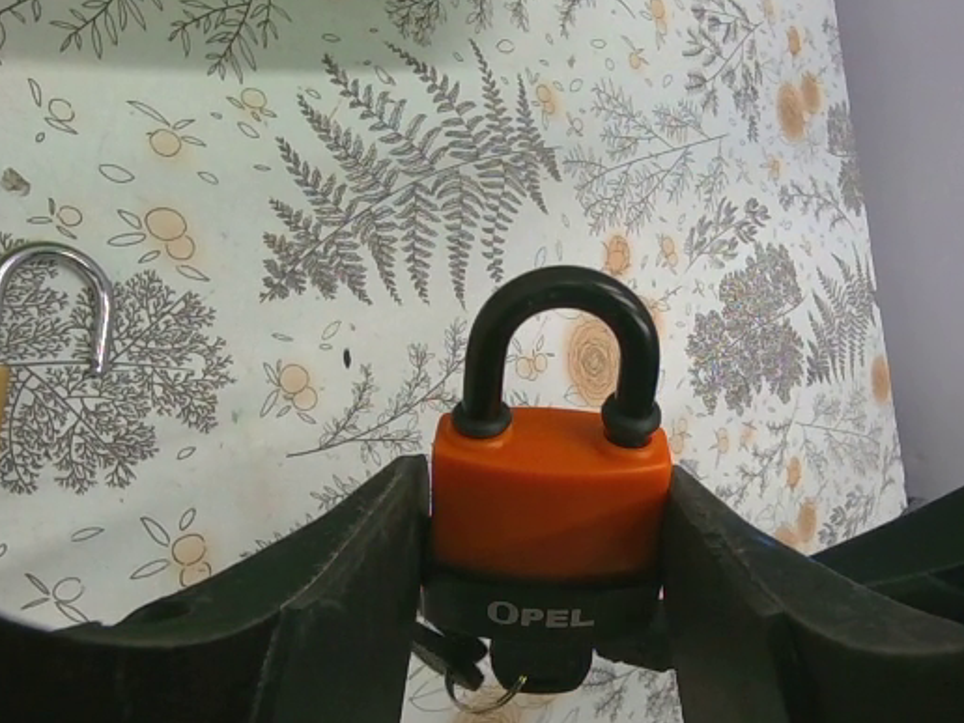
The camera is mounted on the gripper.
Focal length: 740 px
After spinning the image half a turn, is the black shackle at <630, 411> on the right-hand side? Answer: no
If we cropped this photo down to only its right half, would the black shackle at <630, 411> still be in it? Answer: yes
